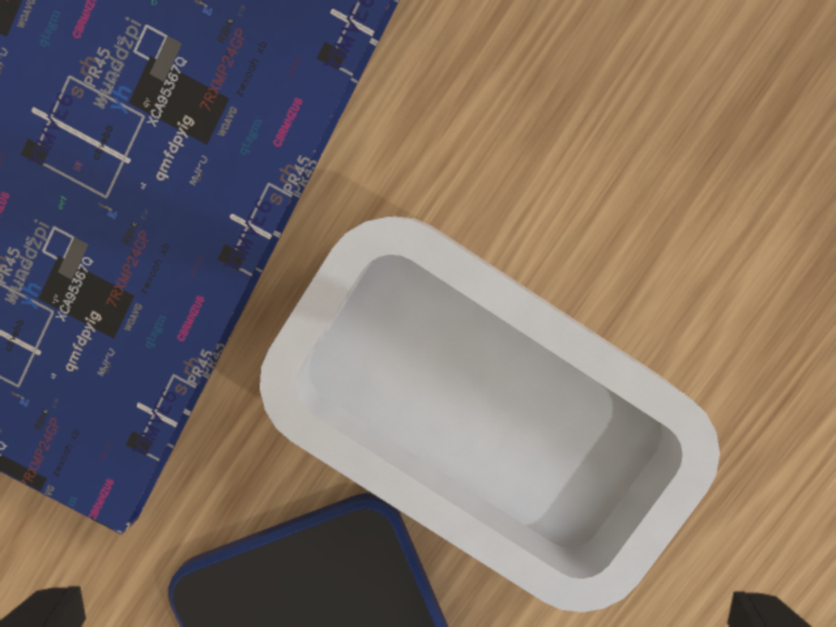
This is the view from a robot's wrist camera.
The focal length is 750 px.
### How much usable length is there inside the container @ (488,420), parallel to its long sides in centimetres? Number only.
8.9

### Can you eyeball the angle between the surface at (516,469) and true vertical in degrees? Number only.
90

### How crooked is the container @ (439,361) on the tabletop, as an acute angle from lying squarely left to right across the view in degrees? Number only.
33

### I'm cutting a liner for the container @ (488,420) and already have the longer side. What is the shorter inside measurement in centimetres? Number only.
4.4

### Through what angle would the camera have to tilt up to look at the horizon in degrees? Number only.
82

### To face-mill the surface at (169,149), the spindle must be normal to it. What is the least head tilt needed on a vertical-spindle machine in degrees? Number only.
0

